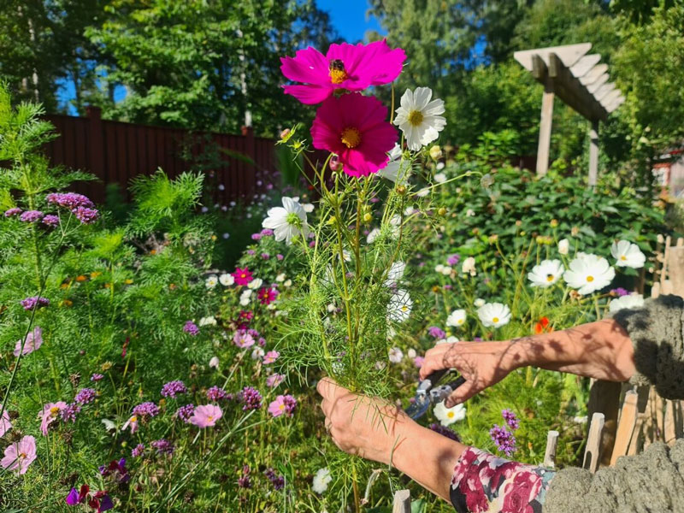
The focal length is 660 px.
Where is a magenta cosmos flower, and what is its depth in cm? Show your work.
Location: (340, 69)
Edge pixels: (286, 77), (405, 58)
Apparent span = sqrt((405 - 286)^2 + (77 - 58)^2) = 121 px
True span: about 10.4 cm
Distance = focal length * true span / apparent span = 660 * 10.4 / 121 = 56.7 cm
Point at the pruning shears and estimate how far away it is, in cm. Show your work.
Location: (433, 391)
Edge pixels: (407, 413), (456, 371)
Apparent span = sqrt((456 - 407)^2 + (413 - 371)^2) = 65 px
True span: about 7.8 cm
Distance = focal length * true span / apparent span = 660 * 7.8 / 65 = 79.2 cm
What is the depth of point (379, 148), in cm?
57.5
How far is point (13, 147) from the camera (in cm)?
97.5
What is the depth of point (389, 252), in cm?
74.3
